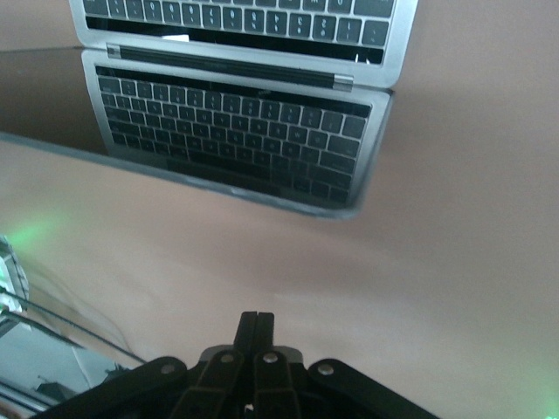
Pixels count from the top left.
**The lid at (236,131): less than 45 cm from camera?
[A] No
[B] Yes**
[B] Yes

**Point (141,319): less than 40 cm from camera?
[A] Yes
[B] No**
[B] No

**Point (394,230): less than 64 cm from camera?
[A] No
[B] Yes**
[B] Yes

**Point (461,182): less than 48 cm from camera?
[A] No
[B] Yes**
[B] Yes

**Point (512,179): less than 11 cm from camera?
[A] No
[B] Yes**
[A] No

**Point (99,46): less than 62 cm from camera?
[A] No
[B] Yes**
[B] Yes

